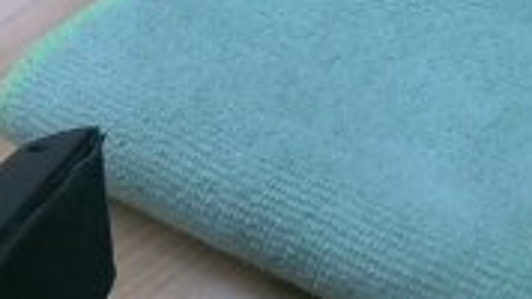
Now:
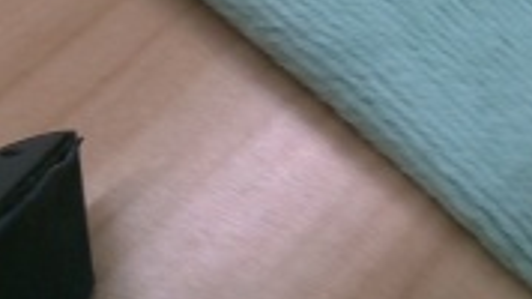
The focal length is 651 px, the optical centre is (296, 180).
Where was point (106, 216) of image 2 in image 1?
moved
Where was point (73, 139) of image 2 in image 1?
on the gripper
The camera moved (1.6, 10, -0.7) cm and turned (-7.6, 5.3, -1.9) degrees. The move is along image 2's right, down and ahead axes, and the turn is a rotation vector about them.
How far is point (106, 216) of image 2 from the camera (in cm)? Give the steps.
Match in image 1: it moved, so can't triangulate
Depth by eye: about 10.5 cm
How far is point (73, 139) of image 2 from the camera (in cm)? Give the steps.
Match in image 1: it moves with the camera, so can't triangulate
Depth by eye: about 8.6 cm
